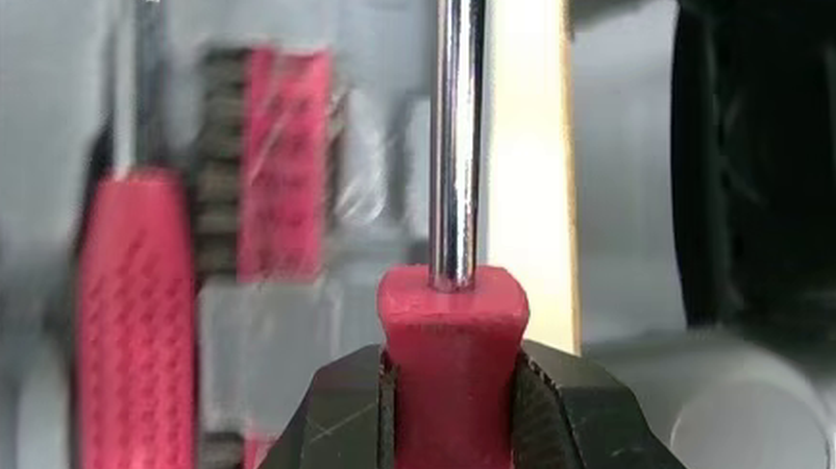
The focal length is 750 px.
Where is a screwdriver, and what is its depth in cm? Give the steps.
Location: (454, 314)
Edge pixels: (379, 309), (527, 309)
Size in the image = 527 - 379 = 148 px
Physical size ≈ 1.7 cm
Distance from the camera = focal length × physical size / size in the image = 750 × 1.7 / 148 = 8.6 cm
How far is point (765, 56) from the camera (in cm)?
28.9
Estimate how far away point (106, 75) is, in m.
0.145
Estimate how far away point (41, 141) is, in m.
0.141
